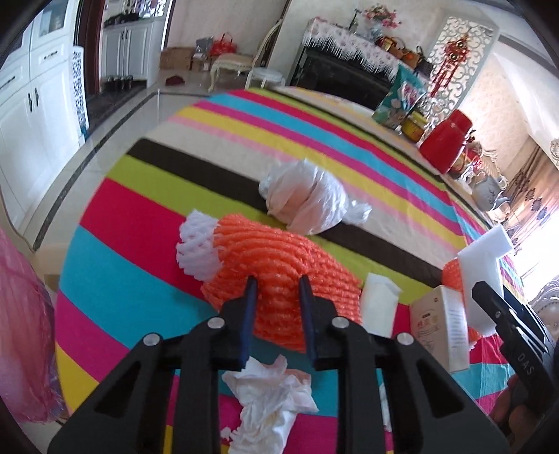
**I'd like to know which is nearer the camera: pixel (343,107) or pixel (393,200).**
pixel (393,200)

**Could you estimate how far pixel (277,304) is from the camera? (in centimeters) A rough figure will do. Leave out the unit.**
12

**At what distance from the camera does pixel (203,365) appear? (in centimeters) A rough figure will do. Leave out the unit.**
6

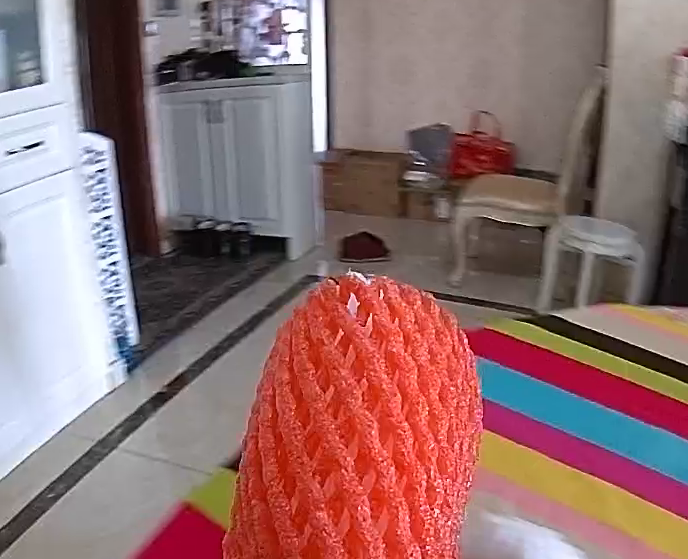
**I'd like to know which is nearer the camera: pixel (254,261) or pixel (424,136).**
pixel (254,261)

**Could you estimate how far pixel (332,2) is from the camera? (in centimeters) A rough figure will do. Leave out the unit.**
404

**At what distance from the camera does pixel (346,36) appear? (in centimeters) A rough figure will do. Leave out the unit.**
410

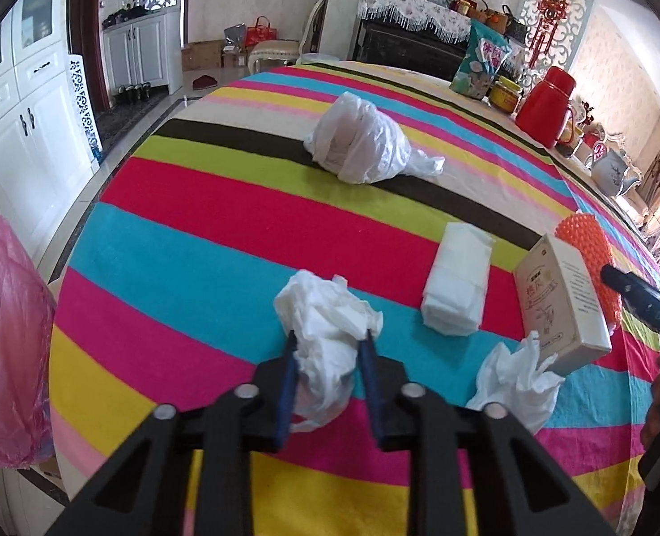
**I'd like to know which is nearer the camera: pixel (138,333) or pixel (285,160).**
pixel (138,333)

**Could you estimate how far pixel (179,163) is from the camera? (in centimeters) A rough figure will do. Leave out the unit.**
22

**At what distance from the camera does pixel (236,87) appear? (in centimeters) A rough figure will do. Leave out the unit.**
35

